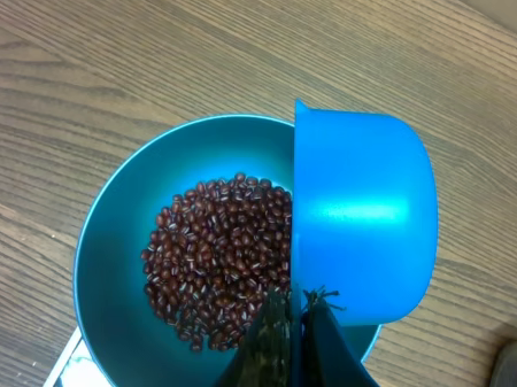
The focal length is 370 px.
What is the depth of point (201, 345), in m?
0.239
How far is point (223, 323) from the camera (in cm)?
24.2
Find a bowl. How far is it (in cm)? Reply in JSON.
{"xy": [217, 146], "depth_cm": 23.4}
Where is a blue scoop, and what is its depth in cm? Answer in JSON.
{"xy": [365, 203], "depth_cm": 10.4}
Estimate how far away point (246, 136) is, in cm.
23.0
